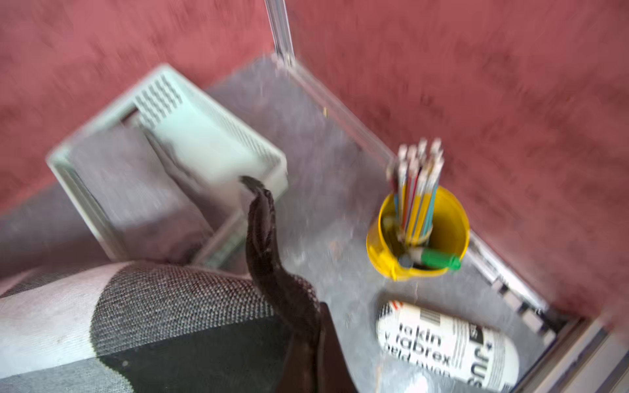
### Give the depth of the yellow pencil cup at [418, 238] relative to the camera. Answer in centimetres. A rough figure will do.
The depth is 25 centimetres.

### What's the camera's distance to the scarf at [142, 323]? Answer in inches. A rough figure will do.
That's 5 inches.

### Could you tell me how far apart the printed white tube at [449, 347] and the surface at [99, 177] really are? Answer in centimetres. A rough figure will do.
Around 54 centimetres.

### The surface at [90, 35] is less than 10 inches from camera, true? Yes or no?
No.

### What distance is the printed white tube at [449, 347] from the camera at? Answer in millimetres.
The depth is 262 millimetres.

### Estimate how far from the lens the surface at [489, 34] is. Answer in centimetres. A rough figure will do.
It's 21 centimetres away.

